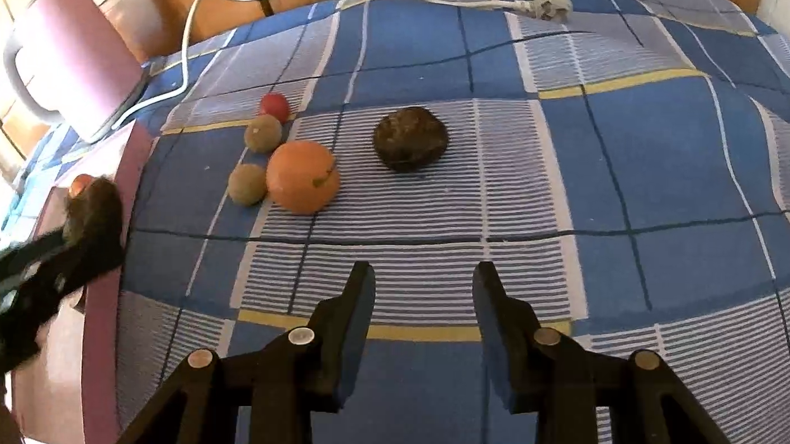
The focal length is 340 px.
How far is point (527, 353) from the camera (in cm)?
7.2
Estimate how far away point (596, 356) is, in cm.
7.0
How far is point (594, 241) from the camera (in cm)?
15.0
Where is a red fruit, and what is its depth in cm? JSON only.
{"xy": [273, 102], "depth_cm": 23.7}
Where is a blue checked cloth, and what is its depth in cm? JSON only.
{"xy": [658, 173], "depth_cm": 16.7}
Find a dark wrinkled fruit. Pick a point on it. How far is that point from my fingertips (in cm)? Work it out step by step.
Where the fingertips would meet: at (426, 273), depth: about 12.9 cm
Dark wrinkled fruit: at (410, 138), depth: about 18.6 cm
Forward = object depth - fingertip depth = 18.6 - 12.9 = 5.7 cm
Right of the fingertips: about -0.8 cm
Down from the fingertips: about -5.9 cm
Total distance = sqrt(forward^2 + right^2 + down^2) = sqrt(5.7^2 + (-0.8)^2 + (-5.9)^2) = 8.2 cm
